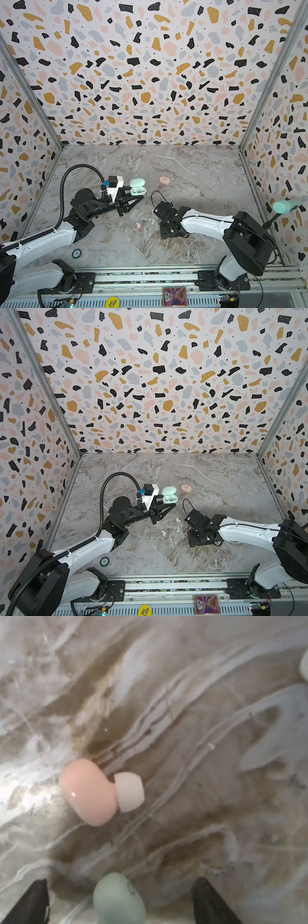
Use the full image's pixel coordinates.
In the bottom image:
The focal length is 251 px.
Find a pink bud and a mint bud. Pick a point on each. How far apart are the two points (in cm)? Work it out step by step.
Pink bud: at (98, 795), depth ≈ 7.8 cm
Mint bud: at (120, 910), depth ≈ 9.5 cm
Difference in the image plane ≈ 4.4 cm
Depth difference = 9.5 - 7.8 = 1.7 cm
Distance = √(difference in the image plane² + depth difference²) = √(4.4² + 1.7²) = 4.7 cm
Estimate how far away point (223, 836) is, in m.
0.09
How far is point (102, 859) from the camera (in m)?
0.10
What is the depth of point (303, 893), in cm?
9.3
